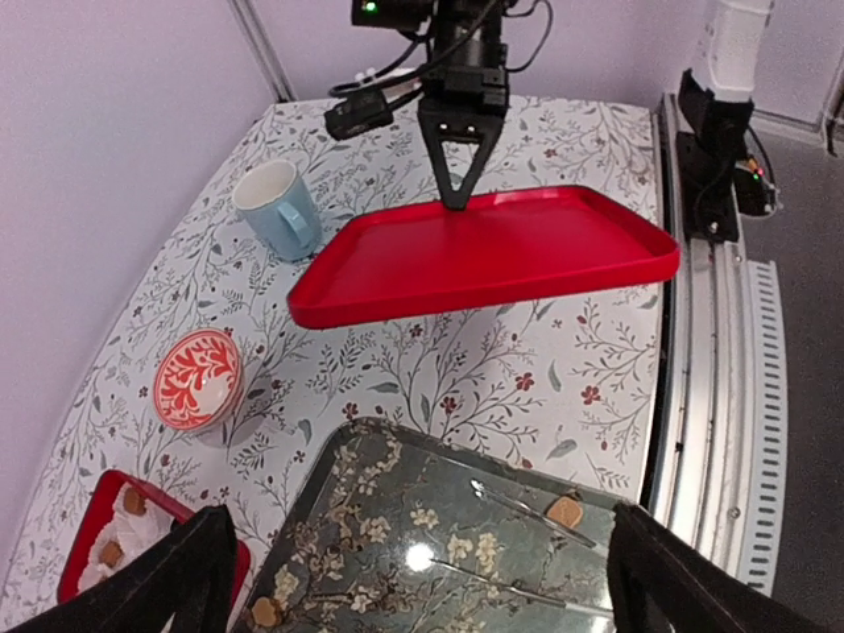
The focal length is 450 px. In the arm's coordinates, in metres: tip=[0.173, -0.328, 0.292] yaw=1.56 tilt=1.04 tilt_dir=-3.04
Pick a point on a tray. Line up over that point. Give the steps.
Tray: at (388, 491)
Spot straight below the gripper: (486, 561)
Gap right in the image ~ -0.083 m
Gap up in the image ~ 0.065 m
Image right, in the arm's axes = (cos(yaw), sin(yaw)) = (cos(1.56), sin(1.56)) = (0.011, 1.000)
Image up, in the arm's axes = (-sin(yaw), cos(yaw)) = (-1.000, 0.011)
Move = gap right * image right + gap up * image up = -0.083 * (0.011, 1.000) + 0.065 * (-1.000, 0.011) = (-0.066, -0.082) m
New position = tip + move = (0.173, -0.328) + (-0.066, -0.082) = (0.107, -0.410) m
Length of the move = sqrt((-0.066)**2 + (-0.082)**2) = 0.105 m
Already lined up (within 0.02 m)? 0.105 >= 0.02, so no
